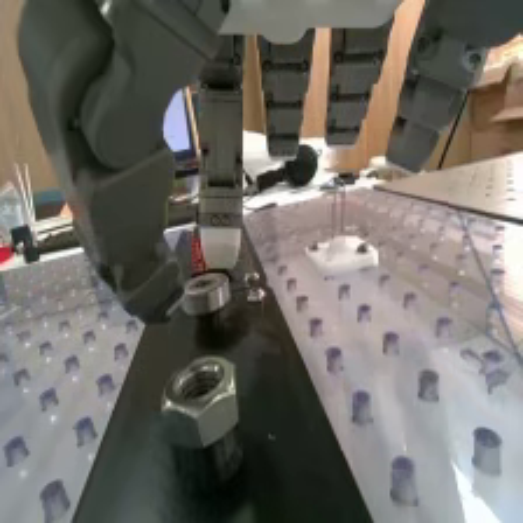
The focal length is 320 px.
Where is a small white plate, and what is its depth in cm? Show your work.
Pixel: (335, 255)
Endpoints: (307, 255), (377, 255)
Span in the image = 377 - 307 = 70 px
True span ≈ 4.5 cm
Depth = focal length · true span / span in the image = 320 · 4.5 / 70 = 20.6 cm
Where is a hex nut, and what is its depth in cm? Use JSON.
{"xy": [201, 421], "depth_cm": 7.5}
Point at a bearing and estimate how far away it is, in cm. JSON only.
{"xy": [208, 295], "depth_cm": 14.1}
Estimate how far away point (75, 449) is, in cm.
11.1
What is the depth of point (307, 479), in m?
0.077
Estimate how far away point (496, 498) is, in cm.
7.4
